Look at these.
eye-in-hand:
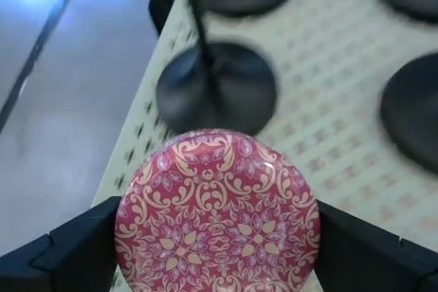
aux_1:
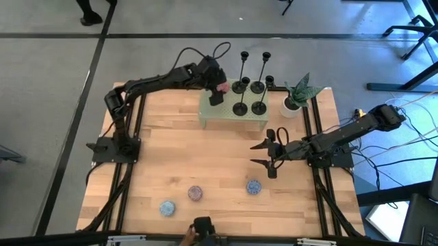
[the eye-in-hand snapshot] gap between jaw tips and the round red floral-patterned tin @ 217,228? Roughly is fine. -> around 1 inch
